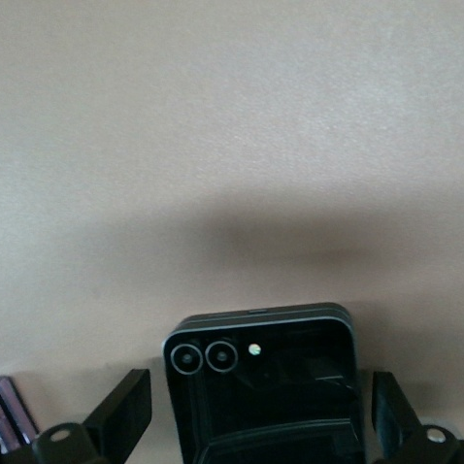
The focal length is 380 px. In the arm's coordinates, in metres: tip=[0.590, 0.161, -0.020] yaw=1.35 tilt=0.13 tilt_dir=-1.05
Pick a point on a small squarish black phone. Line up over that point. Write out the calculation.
Small squarish black phone: pixel (262, 388)
Where the gripper would land: (262, 379)
Offset right in the image ≈ 0.005 m
Offset up in the image ≈ 0.010 m, ignoring height (the point only appears below the landing spot because of the viewpoint)
Image right, in the arm's axes = (cos(yaw), sin(yaw)) = (cos(1.35), sin(1.35)) = (0.219, 0.976)
Image up, in the arm's axes = (-sin(yaw), cos(yaw)) = (-0.976, 0.219)
Move = offset right × image right + offset up × image up = 0.005 × (0.219, 0.976) + 0.010 × (-0.976, 0.219) = (-0.009, 0.007) m
New position = tip + move = (0.590, 0.161) + (-0.009, 0.007) = (0.581, 0.168) m
Length of the move = √((-0.009)² + 0.007²) = 0.011 m
Lined up before moving (within 0.02 m)? 0.011 < 0.02, so yes
